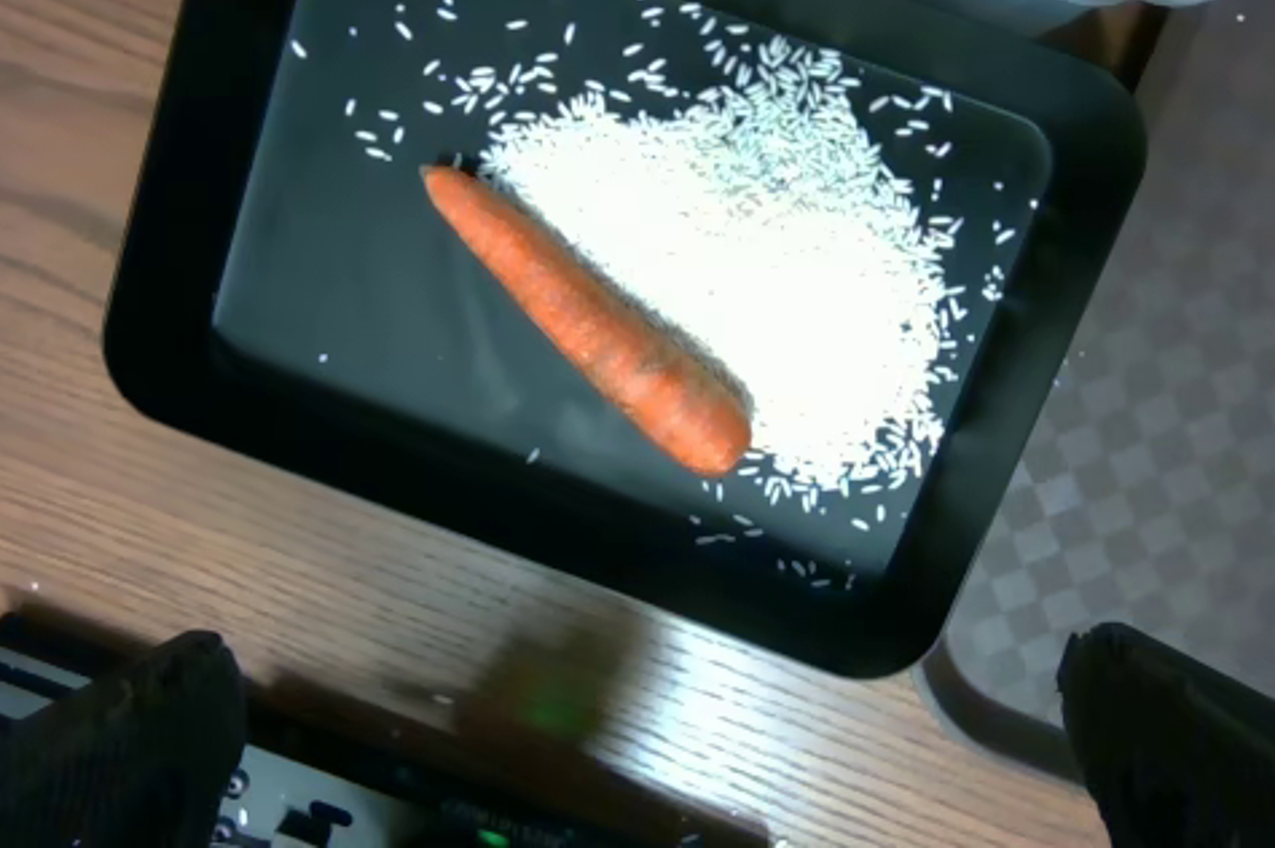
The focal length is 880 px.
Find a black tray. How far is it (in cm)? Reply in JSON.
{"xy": [301, 288], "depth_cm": 29.9}
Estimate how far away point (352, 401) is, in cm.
30.3
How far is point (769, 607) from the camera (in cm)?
28.6
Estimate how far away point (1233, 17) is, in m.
0.257
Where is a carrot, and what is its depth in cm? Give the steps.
Position in the image: (672, 395)
Opposite edges: (424, 168), (738, 457)
Apparent span = √((738 − 424)² + (457 − 168)²) = 427 px
Real span ≈ 13.6 cm
Distance = focal length × real span / apparent span = 880 × 13.6 / 427 = 28.0 cm
